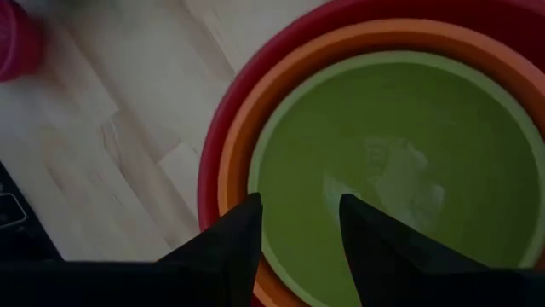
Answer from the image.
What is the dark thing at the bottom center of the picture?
The gripper's fingers
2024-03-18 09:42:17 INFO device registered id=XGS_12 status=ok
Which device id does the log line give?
The log line gives the device id XGS_12.
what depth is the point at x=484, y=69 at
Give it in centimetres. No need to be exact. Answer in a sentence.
In this image, the depth of the point at x=484, y=69 is roughly 17 centimetres.
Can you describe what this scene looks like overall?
A dimly lit view looks down on a light wood-patterned surface with a nested set of round bowls in green, orange and red. Dark gripper fingers reach in from the bottom edge. A pinkish-red item and a black object are partly visible along the left side.
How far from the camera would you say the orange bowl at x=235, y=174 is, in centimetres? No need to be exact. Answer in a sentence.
In this image, the depth of the orange bowl at x=235, y=174 is roughly 20 centimetres.
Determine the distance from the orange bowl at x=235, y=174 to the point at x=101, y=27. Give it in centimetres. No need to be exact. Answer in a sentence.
The vector from the orange bowl at x=235, y=174 to the point at x=101, y=27 has a length of 27 centimetres.
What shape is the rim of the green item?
Round, like a circle
